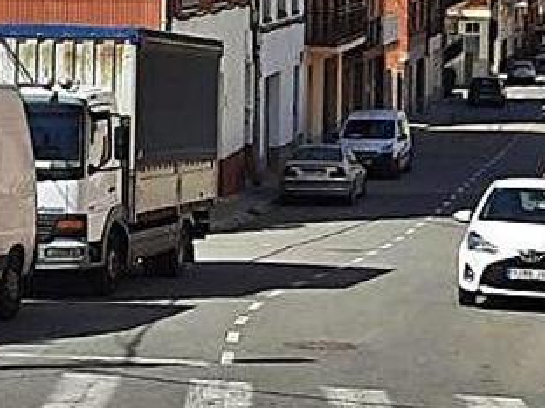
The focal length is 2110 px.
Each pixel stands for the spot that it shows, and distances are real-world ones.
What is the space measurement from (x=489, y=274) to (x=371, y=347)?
15.9ft

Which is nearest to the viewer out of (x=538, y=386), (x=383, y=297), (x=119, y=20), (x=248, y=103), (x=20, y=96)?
(x=538, y=386)

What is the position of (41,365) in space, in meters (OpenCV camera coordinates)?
(-1.93, 1.35, 17.59)

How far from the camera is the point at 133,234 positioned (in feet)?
88.2

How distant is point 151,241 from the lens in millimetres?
27870

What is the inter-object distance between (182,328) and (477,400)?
6206 millimetres

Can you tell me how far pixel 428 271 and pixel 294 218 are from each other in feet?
49.4

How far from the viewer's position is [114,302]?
2514 cm

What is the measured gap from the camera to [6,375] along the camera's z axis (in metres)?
16.5

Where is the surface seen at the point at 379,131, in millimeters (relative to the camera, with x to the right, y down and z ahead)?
(3073, -2077, 60720)

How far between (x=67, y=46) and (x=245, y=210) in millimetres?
23478

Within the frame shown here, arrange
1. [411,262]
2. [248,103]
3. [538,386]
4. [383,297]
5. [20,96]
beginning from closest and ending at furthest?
[538,386]
[20,96]
[383,297]
[411,262]
[248,103]

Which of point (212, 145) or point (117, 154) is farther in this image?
point (212, 145)

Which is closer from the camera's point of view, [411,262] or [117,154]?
[117,154]

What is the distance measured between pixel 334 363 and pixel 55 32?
8352mm

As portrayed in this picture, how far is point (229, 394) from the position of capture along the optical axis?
15717 mm

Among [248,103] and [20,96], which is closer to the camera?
[20,96]

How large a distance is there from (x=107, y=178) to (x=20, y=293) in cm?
349

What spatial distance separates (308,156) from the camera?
51.0 meters

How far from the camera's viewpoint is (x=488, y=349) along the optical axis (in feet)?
69.7

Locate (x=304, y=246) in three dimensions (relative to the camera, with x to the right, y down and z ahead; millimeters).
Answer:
(590, 784, 38815)

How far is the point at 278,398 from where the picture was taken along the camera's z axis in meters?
15.6

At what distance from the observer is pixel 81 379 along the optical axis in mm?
16404
